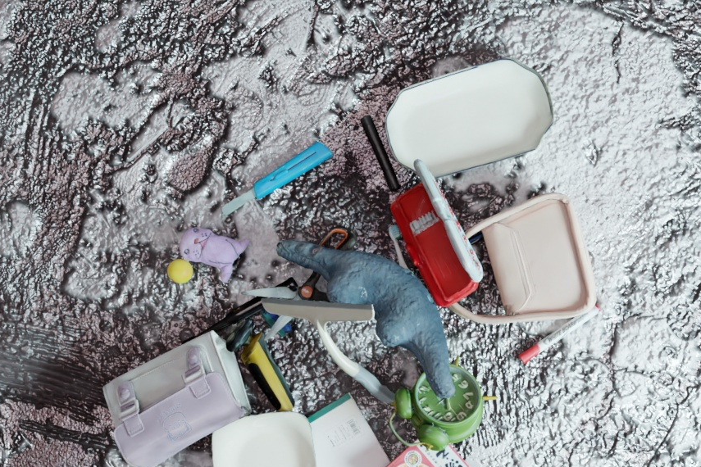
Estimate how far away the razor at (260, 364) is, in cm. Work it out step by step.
Opposite edges: (234, 327), (294, 405)
Real span parallel to the image plane ~ 15.6 cm
Apparent span = sqrt((294 - 234)**2 + (405 - 327)**2) = 98 px
Focal length ~ 750 px
Depth = focal length * real span / apparent span = 750 * 15.6 / 98 = 119.4 cm
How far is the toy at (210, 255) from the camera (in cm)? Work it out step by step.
Opposite edges: (182, 234), (234, 262)
Real span parallel to the image plane ~ 9.7 cm
Apparent span = sqrt((234 - 182)**2 + (262 - 234)**2) = 59 px
Depth = focal length * real span / apparent span = 750 * 9.7 / 59 = 123.3 cm
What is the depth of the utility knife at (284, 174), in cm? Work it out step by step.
Opposite edges: (221, 212), (327, 147)
Real span parallel to the image plane ~ 20.5 cm
Apparent span = sqrt((327 - 221)**2 + (212 - 147)**2) = 124 px
Depth = focal length * real span / apparent span = 750 * 20.5 / 124 = 124.0 cm
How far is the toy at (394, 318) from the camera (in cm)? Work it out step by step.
Opposite edges: (280, 241), (454, 393)
Real span parallel to the image plane ~ 34.7 cm
Apparent span = sqrt((454 - 280)**2 + (393 - 241)**2) = 231 px
Depth = focal length * real span / apparent span = 750 * 34.7 / 231 = 112.7 cm
